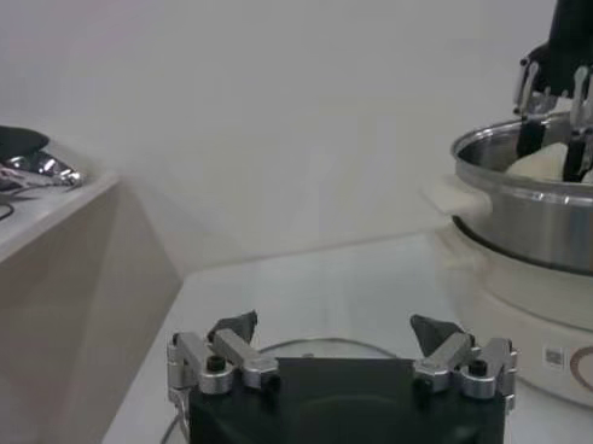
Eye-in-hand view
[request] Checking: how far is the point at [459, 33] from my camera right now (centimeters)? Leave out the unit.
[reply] 58.6
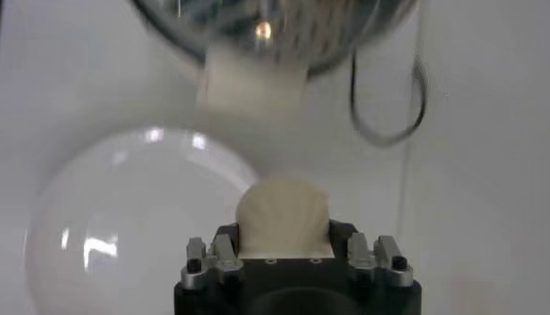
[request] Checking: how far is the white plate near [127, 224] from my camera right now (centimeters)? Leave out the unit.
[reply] 40.9
